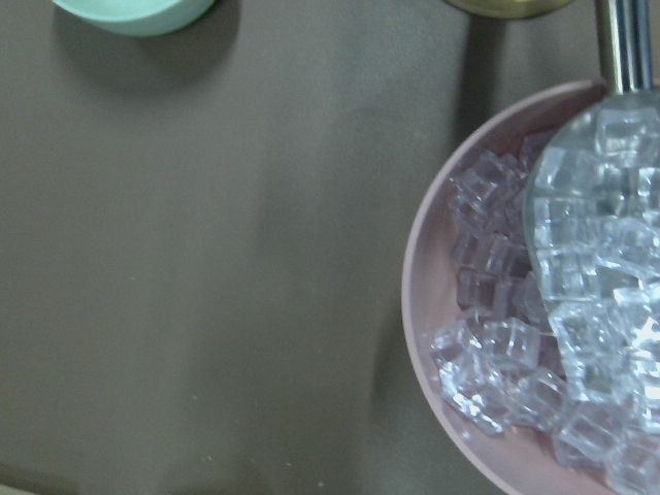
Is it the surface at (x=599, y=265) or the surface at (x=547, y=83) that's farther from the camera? The surface at (x=547, y=83).
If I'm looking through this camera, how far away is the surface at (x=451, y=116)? ~31.9 centimetres.
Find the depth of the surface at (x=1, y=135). ~34.1 centimetres.
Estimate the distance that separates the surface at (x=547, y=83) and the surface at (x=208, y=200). ~24.0 centimetres.
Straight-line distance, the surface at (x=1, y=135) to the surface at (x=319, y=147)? ~22.9 centimetres.
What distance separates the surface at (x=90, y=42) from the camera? ~34.1 centimetres.
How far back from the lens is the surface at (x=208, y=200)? ~32.7 centimetres.
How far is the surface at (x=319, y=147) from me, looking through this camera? ~32.4 centimetres.
